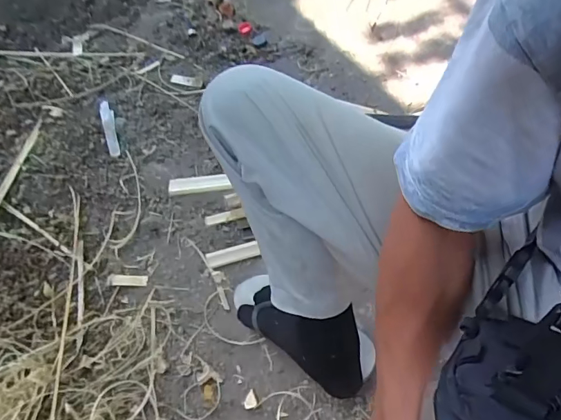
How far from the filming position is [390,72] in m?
0.911

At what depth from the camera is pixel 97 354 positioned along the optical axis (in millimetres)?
770

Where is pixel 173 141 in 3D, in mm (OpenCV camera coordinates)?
(-223, -148, 960)

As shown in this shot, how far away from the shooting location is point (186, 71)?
1.031 metres

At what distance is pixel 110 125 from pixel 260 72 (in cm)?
61.6

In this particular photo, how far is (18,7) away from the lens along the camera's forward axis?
1189mm

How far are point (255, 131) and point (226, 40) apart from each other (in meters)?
0.716

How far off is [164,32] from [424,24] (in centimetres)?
64.6

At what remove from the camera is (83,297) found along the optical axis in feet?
2.703

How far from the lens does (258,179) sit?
0.454 m

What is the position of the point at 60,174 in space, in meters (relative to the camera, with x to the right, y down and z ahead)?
(-0.435, -0.073, 0.939)

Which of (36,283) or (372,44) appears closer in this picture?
(36,283)

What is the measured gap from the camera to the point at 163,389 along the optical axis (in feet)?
2.414

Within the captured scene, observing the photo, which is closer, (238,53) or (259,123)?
(259,123)

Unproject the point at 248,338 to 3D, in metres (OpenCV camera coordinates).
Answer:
(-0.050, 0.214, 0.746)

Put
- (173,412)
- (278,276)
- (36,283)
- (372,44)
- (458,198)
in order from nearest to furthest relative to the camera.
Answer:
1. (458,198)
2. (278,276)
3. (173,412)
4. (36,283)
5. (372,44)

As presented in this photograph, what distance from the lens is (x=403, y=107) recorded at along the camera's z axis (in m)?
0.879

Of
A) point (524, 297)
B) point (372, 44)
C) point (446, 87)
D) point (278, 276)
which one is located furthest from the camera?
point (372, 44)

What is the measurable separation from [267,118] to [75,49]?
0.883m

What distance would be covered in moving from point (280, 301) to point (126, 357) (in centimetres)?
31.4

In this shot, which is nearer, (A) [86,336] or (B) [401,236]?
(B) [401,236]

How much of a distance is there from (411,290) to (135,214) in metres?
0.644

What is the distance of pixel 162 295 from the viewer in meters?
0.814
